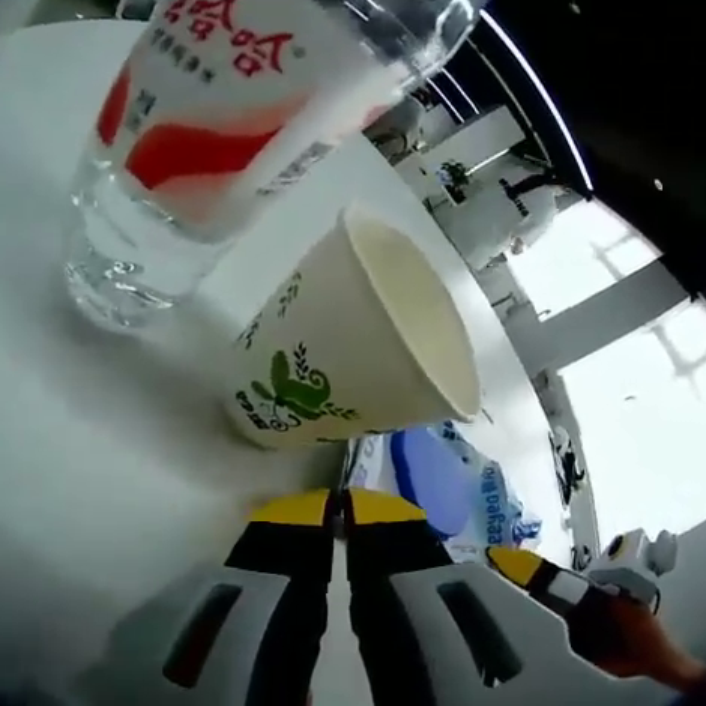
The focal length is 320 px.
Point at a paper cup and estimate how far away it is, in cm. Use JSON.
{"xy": [358, 349], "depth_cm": 7.3}
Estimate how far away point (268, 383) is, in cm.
9.4
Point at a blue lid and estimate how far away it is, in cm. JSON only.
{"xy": [431, 476], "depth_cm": 18.9}
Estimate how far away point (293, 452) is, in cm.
13.4
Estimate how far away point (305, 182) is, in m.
0.264
